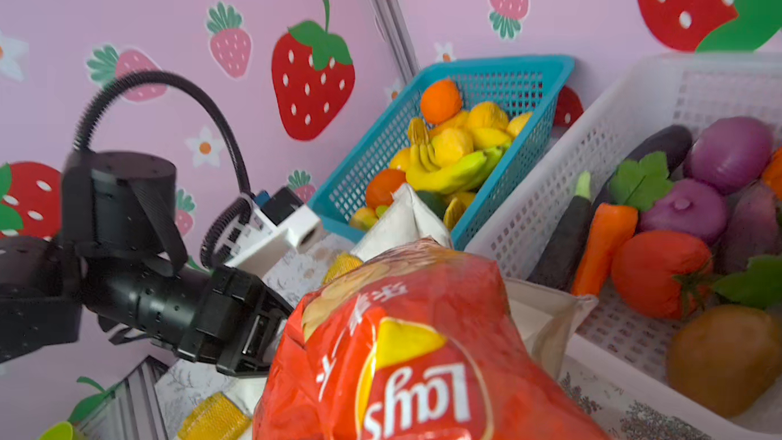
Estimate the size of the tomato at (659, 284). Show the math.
Real size: about 7.2 cm
Edge pixels: (656, 318), (664, 231)
Size in pixels = sqrt((664 - 656)^2 + (318 - 231)^2) = 87 px
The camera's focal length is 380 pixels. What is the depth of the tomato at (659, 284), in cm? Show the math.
Distance = focal length * real size / size in pixels = 380 * 7.2 / 87 = 31.4 cm
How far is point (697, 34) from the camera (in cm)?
40.4
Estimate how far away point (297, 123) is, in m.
0.701
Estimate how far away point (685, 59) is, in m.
0.415
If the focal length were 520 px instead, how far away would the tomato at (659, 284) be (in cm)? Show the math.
Distance = focal length * real size / size in pixels = 520 * 7.2 / 87 = 43.0 cm
